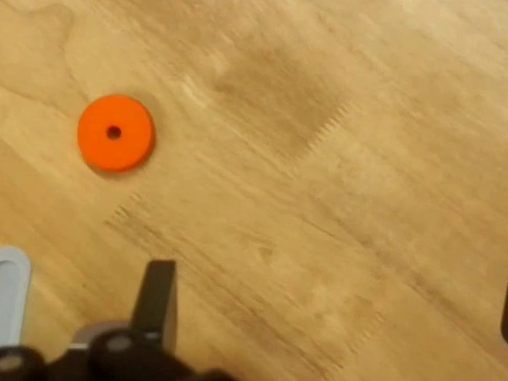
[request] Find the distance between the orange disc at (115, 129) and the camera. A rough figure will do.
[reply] 30 cm
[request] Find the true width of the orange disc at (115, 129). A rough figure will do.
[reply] 4 cm
